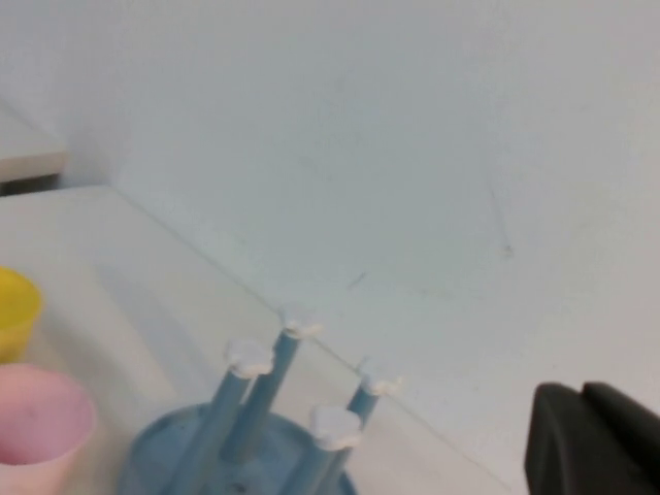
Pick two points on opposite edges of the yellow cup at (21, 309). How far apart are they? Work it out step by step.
Physical size ≈ 5.8 cm
Endpoints: (21, 275), (21, 356)
Size in pixels = 356 − 275 = 81 px
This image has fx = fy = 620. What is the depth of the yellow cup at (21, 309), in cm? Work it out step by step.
Depth = focal length × physical size / size in pixels = 620 × 5.8 / 81 = 44.4 cm
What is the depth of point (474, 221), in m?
0.563
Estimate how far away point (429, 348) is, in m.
0.616
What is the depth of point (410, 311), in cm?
61.9
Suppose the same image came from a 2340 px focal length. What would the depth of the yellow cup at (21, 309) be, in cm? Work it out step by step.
Depth = focal length × physical size / size in pixels = 2340 × 5.8 / 81 = 167.6 cm
